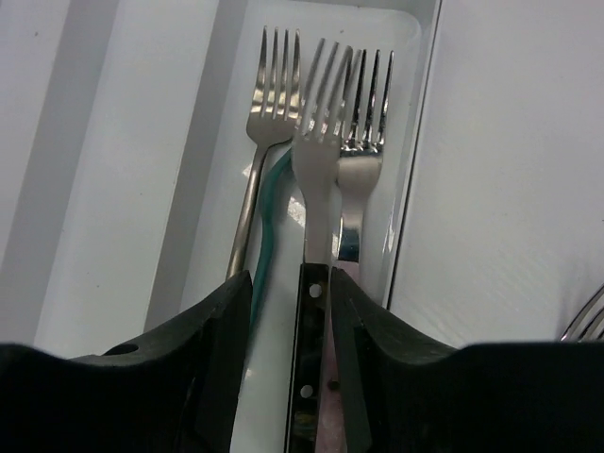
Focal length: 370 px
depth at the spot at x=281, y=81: 19.8 cm
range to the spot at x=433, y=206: 18.6 cm
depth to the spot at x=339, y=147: 18.2 cm
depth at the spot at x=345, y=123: 18.5 cm
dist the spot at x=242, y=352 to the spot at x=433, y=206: 11.8 cm
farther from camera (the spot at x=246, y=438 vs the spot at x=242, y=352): the spot at x=246, y=438
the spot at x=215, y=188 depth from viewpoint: 19.9 cm
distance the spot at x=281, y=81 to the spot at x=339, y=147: 5.1 cm
